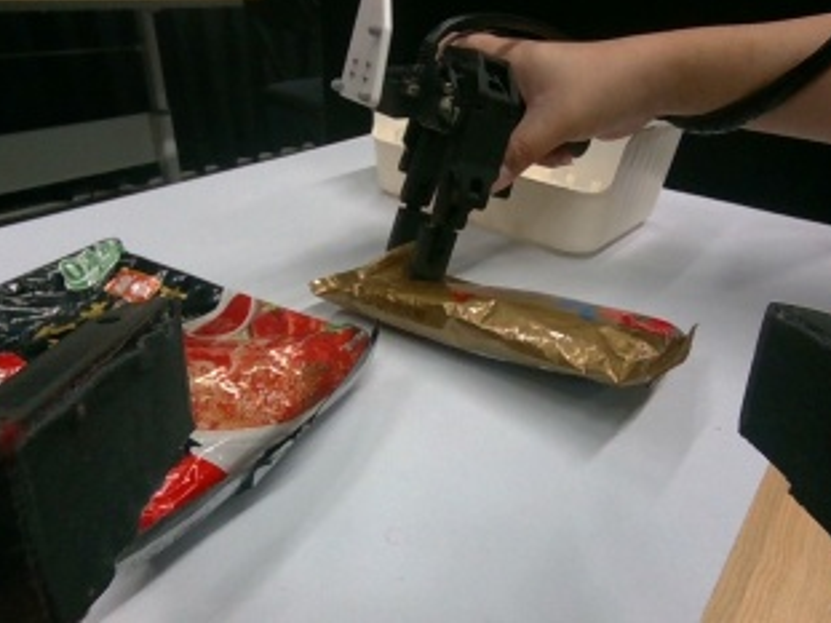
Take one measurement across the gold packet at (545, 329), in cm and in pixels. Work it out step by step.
Actual span: about 17.9 cm
Edge pixels: (348, 272), (671, 366)
Span in pixels = sqrt((671 - 348)^2 + (366 - 272)^2) = 336 px
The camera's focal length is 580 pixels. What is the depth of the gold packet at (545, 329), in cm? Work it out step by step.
Distance from the camera = focal length * actual span / span in pixels = 580 * 17.9 / 336 = 30.9 cm
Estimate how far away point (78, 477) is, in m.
0.06
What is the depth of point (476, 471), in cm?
24.3
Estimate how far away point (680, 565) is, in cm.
20.7
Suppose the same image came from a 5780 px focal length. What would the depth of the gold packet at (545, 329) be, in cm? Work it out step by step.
Distance from the camera = focal length * actual span / span in pixels = 5780 * 17.9 / 336 = 307.9 cm
